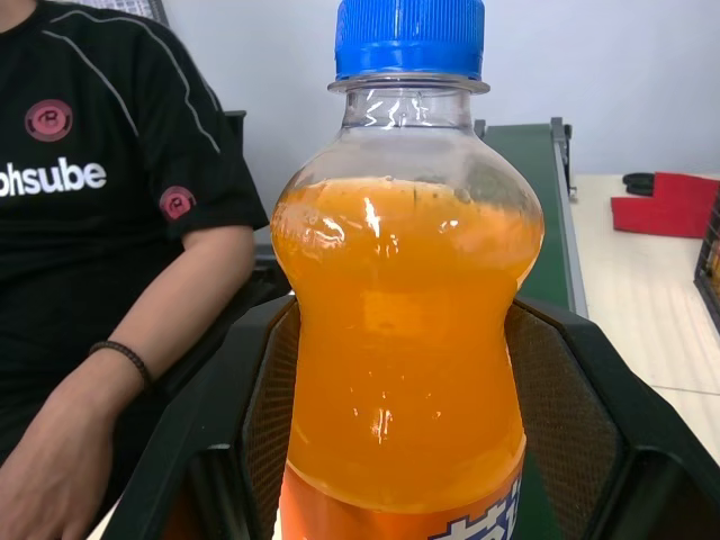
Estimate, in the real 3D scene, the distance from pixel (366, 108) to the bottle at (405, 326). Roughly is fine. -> They're about 5cm apart.
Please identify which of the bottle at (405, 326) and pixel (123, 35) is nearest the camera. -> It's the bottle at (405, 326).
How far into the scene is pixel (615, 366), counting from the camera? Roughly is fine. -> 7cm from the camera.
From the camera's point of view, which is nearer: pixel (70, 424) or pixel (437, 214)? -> Pixel (437, 214) is in front.
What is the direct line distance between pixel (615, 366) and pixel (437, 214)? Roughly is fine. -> The distance is about 4cm.
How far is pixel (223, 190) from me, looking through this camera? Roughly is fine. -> Roughly 55cm from the viewpoint.
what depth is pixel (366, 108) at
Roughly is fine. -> 9cm or so.
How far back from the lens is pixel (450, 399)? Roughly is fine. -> Looks like 9cm.
